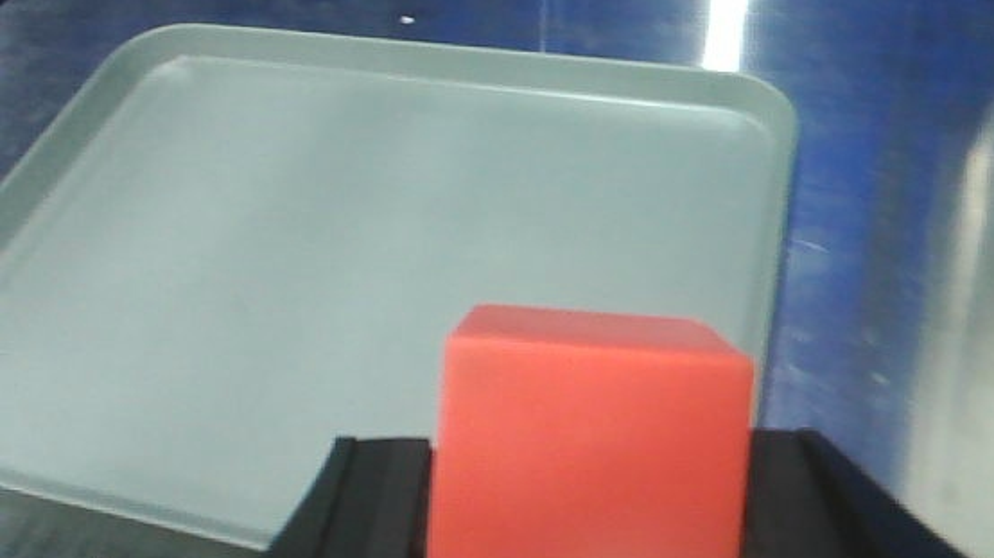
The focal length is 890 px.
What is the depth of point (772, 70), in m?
0.414
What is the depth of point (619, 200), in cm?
37.0
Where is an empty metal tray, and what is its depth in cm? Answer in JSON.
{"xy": [271, 212], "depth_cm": 38.4}
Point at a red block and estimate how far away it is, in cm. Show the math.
Pixel: (592, 481)
Endpoints: (434, 472), (744, 495)
Size in pixels = √((744 − 434)² + (495 − 472)²) = 311 px
Physical size ≈ 3.3 cm
Distance from the camera = focal length × physical size ÷ size in pixels = 890 × 3.3 ÷ 311 = 9.4 cm
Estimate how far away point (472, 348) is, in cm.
9.3
